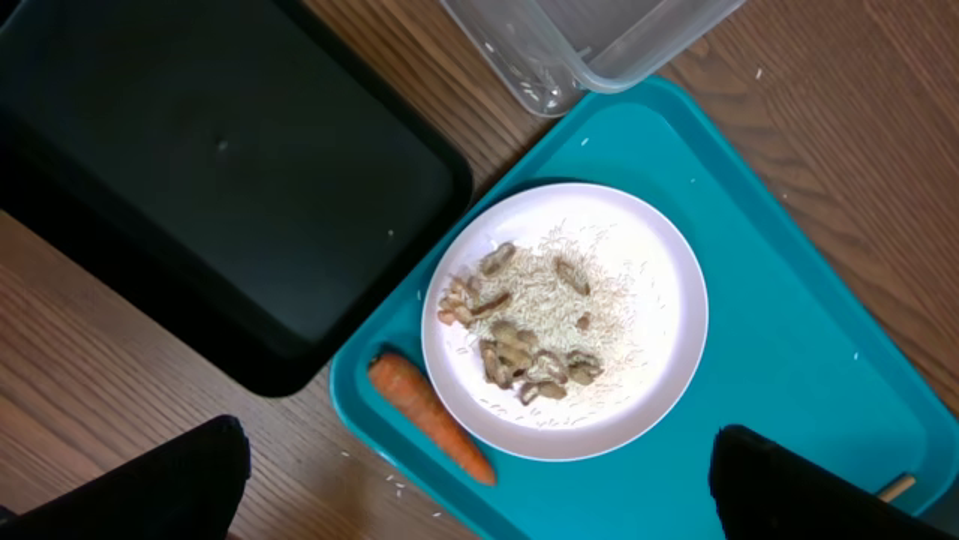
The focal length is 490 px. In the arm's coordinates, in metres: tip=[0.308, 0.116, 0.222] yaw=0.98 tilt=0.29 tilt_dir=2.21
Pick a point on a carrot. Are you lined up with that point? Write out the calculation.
Carrot: at (397, 380)
Where the gripper would land: (446, 261)
Gap right in the picture ≈ -0.030 m
Gap up in the picture ≈ -0.073 m
Picture right, in the arm's axes = (cos(yaw), sin(yaw)) = (cos(0.98), sin(0.98)) = (0.557, 0.830)
Picture up, in the arm's axes = (-sin(yaw), cos(yaw)) = (-0.830, 0.557)
Move = gap right × picture right + gap up × picture up = -0.030 × (0.557, 0.830) + (-0.073) × (-0.830, 0.557) = (0.044, -0.066) m
Goal = tip + move = (0.308, 0.116) + (0.044, -0.066) = (0.352, 0.050) m
Length of the move = √(0.044² + (-0.066)²) = 0.079 m
Lined up (within 0.02 m)? 0.079 ≥ 0.02, so no
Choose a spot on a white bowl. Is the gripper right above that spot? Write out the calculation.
White bowl: at (544, 432)
Where the gripper would land: (446, 261)
Gap right in the picture ≈ 0.069 m
Gap up in the picture ≈ -0.122 m
Picture right, in the arm's axes = (cos(yaw), sin(yaw)) = (cos(0.98), sin(0.98)) = (0.557, 0.830)
Picture up, in the arm's axes = (-sin(yaw), cos(yaw)) = (-0.830, 0.557)
Move = gap right × picture right + gap up × picture up = 0.069 × (0.557, 0.830) + (-0.122) × (-0.830, 0.557) = (0.140, -0.011) m
Goal = tip + move = (0.308, 0.116) + (0.140, -0.011) = (0.448, 0.105) m
Length of the move = √(0.140² + (-0.011)²) = 0.140 m
Lined up (within 0.02 m)? 0.140 ≥ 0.02, so no
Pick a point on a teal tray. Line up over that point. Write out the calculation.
Teal tray: at (806, 377)
Where the gripper would land: (446, 261)
Gap right in the picture ≈ 0.266 m
Gap up in the picture ≈ -0.089 m
Picture right, in the arm's axes = (cos(yaw), sin(yaw)) = (cos(0.98), sin(0.98)) = (0.557, 0.830)
Picture up, in the arm's axes = (-sin(yaw), cos(yaw)) = (-0.830, 0.557)
Move = gap right × picture right + gap up × picture up = 0.266 × (0.557, 0.830) + (-0.089) × (-0.830, 0.557) = (0.222, 0.171) m
Goal = tip + move = (0.308, 0.116) + (0.222, 0.171) = (0.530, 0.287) m
Length of the move = √(0.222² + 0.171²) = 0.280 m
Lined up before the move (within 0.02 m)? 0.280 ≥ 0.02, so no
